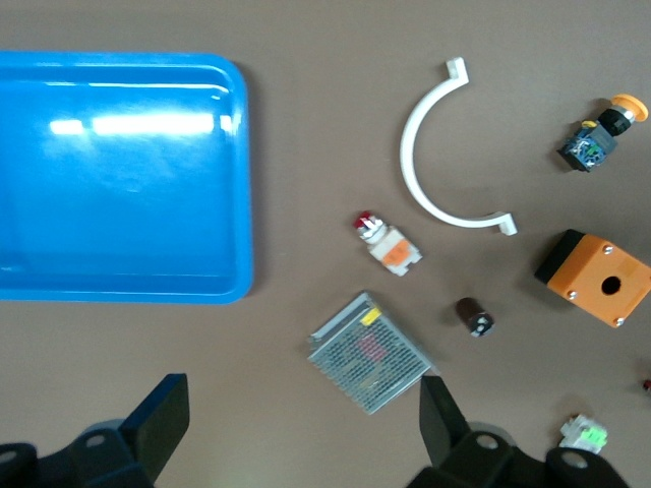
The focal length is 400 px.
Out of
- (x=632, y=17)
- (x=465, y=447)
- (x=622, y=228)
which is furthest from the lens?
(x=622, y=228)

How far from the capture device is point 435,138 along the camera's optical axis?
433 mm

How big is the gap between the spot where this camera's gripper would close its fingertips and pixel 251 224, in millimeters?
292

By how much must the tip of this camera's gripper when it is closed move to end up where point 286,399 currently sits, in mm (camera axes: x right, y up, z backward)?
(-46, -137, -355)

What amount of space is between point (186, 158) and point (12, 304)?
0.958ft

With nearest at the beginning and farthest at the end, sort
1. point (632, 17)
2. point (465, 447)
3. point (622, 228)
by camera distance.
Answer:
1. point (465, 447)
2. point (632, 17)
3. point (622, 228)

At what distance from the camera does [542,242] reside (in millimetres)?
464

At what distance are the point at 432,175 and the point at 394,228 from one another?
73mm

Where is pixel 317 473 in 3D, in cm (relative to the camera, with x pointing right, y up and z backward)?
(-1.5, -31.7, -55.2)

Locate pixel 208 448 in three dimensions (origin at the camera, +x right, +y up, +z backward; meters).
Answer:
(-0.167, -0.277, -0.541)

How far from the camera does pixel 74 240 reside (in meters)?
0.46

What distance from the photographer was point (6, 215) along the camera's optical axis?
454mm

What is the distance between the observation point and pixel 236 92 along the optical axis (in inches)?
15.40

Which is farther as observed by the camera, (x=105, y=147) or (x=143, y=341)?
(x=143, y=341)

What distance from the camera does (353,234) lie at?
461 millimetres

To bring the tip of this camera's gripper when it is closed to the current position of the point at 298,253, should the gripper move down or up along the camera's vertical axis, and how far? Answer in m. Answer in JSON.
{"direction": "up", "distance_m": 0.056}

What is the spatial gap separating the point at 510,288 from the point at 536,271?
1.41 inches

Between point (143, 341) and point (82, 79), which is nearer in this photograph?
point (82, 79)

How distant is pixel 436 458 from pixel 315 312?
0.37 m

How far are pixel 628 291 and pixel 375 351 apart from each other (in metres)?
0.28

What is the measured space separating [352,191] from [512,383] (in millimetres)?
331

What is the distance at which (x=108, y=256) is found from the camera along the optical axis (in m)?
0.47

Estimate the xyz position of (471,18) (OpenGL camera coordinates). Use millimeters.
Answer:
(147, 236, -401)

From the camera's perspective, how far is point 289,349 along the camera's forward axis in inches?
19.70

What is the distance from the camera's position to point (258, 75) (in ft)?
1.36

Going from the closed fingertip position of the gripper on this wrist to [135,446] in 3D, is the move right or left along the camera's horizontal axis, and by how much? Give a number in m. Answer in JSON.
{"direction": "left", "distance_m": 0.045}
